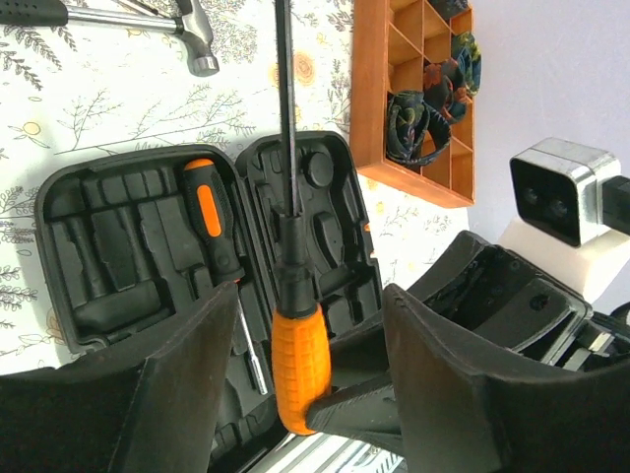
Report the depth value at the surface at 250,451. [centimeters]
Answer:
31.4 centimetres.
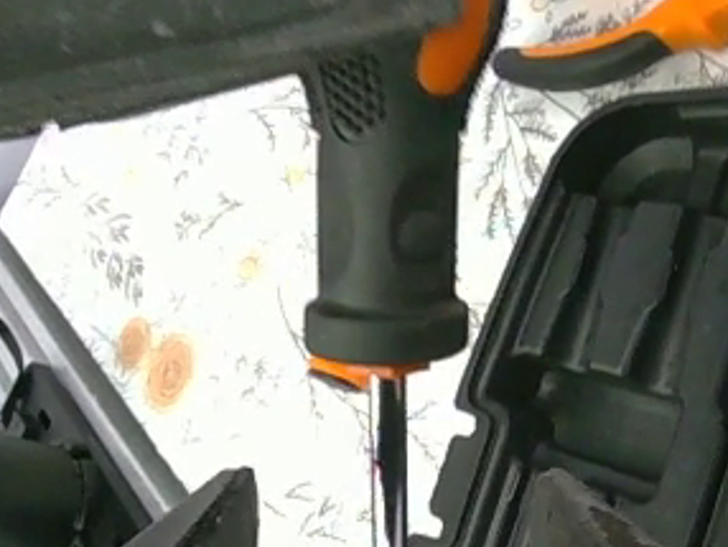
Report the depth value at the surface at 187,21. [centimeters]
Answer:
12.3 centimetres.
